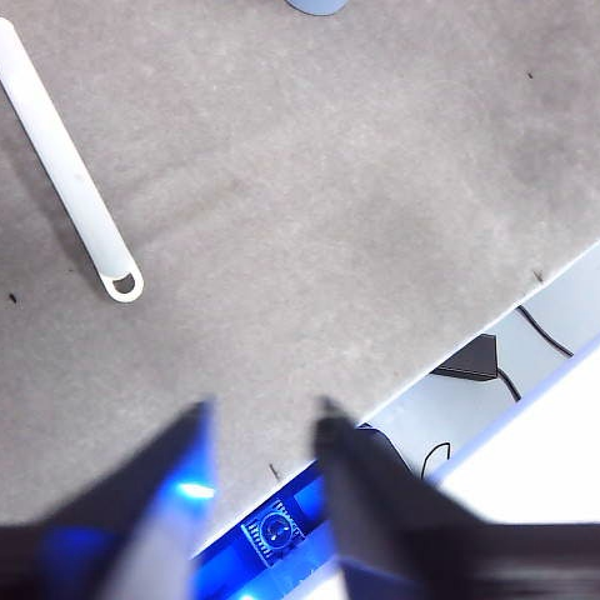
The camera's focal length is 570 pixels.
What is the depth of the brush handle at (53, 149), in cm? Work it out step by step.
True size ~ 1.9 cm
Edges: (38, 157), (72, 140)
Apparent size = sqrt((72 - 38)**2 + (157 - 140)**2) = 38 px
Depth = focal length * true size / apparent size = 570 * 1.9 / 38 = 28.5 cm
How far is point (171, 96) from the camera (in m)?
0.342
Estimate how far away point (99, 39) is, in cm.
34.0
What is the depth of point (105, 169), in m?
0.317
